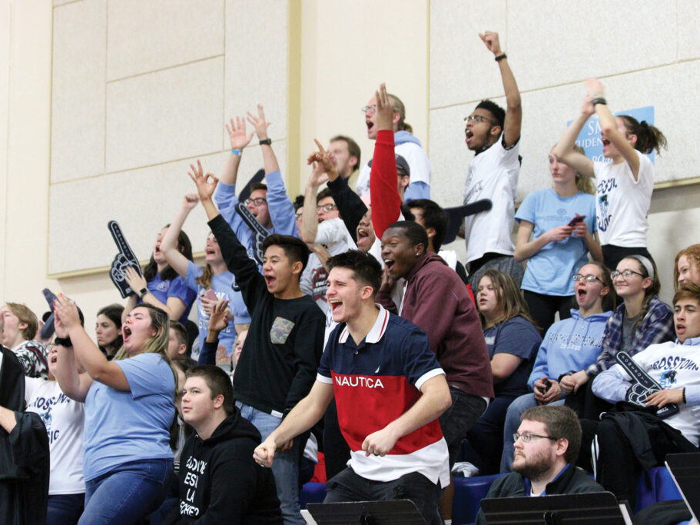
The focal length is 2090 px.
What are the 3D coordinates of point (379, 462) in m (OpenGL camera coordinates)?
(0.12, -0.80, -8.39)

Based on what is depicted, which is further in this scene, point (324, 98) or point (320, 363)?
point (324, 98)

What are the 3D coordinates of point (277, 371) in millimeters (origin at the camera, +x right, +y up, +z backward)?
(-377, -564, -10788)

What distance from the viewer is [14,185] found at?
22601 millimetres

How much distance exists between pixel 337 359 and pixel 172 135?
38.7 feet

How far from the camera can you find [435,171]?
56.1ft

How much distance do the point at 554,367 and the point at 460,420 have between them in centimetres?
298

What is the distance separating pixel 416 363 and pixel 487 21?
8922 mm

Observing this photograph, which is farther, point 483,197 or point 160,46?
point 160,46

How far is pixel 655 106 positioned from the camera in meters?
14.9

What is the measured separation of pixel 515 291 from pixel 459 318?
376cm

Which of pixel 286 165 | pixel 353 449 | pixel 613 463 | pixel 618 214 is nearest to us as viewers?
pixel 353 449

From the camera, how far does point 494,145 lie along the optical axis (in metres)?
14.8

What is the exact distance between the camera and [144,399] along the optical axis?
11411 mm

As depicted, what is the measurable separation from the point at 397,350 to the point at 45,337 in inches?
316

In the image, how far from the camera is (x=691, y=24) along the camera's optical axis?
48.2 ft

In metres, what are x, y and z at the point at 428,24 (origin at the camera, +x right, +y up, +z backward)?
(0.66, 2.00, -17.58)

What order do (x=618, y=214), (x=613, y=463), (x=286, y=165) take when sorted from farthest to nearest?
1. (x=286, y=165)
2. (x=618, y=214)
3. (x=613, y=463)

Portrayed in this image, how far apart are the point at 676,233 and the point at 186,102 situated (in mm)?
7041

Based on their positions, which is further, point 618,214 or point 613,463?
point 618,214

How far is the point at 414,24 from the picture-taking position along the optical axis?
1783cm

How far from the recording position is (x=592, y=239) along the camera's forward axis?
13.9m

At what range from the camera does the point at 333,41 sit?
18890 mm
